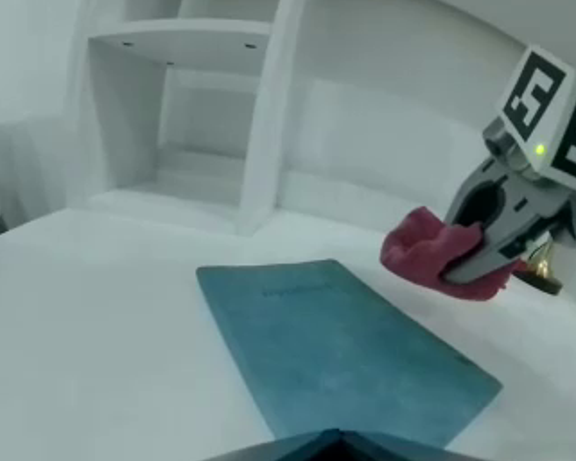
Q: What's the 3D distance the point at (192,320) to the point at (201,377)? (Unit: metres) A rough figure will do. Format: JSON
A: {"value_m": 0.05}
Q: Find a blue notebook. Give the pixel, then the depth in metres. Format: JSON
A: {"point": [341, 356], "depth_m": 0.15}
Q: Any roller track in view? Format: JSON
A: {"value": false}
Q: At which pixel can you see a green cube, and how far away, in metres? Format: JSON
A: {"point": null, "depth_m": null}
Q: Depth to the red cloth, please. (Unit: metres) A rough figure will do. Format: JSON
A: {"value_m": 0.19}
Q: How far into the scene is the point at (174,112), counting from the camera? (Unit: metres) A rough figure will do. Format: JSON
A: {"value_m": 0.59}
